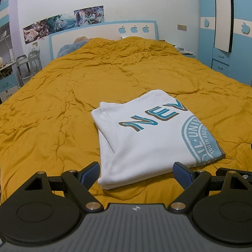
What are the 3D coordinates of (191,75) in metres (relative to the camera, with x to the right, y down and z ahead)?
(0.349, -0.275, 0.688)

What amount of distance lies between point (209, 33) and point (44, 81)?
2.308 metres

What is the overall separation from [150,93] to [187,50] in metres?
2.162

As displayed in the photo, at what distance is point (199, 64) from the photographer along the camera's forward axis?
983 mm

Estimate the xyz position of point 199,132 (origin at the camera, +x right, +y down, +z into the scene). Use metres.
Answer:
(0.159, 0.014, 0.285)

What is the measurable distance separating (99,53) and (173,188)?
1532 mm

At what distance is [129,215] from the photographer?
0.176ft

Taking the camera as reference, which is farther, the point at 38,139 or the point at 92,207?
the point at 38,139

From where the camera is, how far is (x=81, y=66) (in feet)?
3.779

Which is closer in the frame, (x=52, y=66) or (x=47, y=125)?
(x=47, y=125)

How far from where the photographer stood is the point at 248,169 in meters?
0.210

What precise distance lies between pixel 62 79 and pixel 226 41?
199.0 centimetres

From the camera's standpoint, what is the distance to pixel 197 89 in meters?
0.569

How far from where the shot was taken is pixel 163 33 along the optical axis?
6.065 feet

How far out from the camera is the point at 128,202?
0.698 feet

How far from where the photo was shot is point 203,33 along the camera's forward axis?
1745 mm

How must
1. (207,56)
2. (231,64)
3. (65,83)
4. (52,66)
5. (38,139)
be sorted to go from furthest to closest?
(207,56), (231,64), (52,66), (65,83), (38,139)
